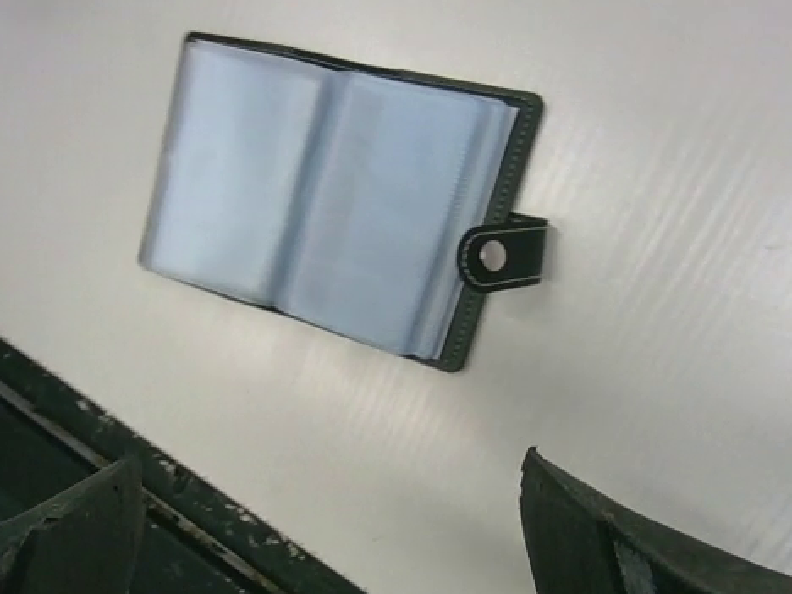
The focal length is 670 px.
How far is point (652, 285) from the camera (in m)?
0.23
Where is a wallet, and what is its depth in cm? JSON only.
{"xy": [335, 195], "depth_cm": 25.9}
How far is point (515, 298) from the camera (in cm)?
24.5
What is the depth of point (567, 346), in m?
0.24
